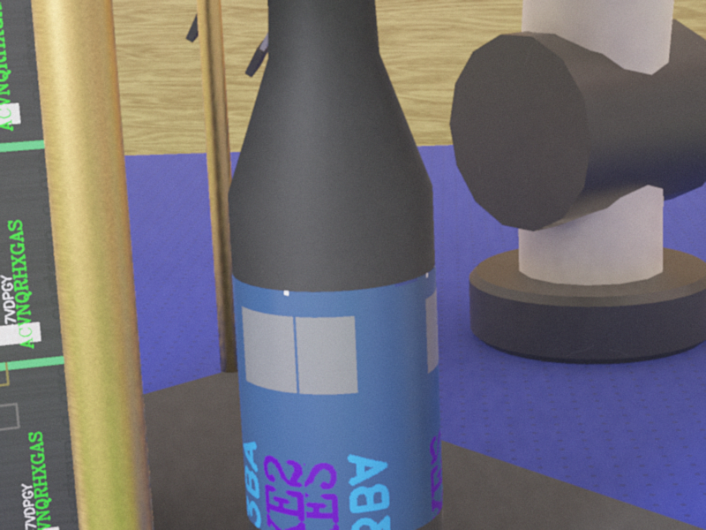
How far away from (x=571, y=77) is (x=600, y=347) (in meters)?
0.135

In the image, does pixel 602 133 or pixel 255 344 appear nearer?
pixel 255 344

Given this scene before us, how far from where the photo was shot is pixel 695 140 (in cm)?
76.8

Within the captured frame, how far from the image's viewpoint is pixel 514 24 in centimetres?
324.3

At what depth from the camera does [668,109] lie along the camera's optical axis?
751 mm

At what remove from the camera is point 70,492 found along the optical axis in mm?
417

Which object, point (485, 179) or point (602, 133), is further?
point (485, 179)

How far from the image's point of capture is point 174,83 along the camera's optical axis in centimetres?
362.1

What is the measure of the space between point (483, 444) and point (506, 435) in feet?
0.049

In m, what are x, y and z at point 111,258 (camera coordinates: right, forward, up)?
(-0.035, 0.220, 0.001)

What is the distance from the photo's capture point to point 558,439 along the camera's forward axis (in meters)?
0.653

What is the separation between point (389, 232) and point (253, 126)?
5.0 centimetres

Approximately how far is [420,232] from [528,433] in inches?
10.04

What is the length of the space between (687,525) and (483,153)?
0.288 meters

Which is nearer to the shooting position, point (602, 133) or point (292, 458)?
point (292, 458)

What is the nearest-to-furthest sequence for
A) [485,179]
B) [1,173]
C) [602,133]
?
[1,173] < [602,133] < [485,179]

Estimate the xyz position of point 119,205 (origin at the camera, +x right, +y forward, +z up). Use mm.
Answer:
(-34, 220, 9)

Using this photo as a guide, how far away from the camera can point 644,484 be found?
59.9cm

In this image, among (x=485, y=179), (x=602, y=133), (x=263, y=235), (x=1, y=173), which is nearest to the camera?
(x=1, y=173)

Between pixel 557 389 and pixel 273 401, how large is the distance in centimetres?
31.3

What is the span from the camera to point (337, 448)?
428 millimetres

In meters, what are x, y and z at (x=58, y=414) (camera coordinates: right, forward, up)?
(-0.080, 0.411, -0.041)

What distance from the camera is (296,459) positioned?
16.98 inches
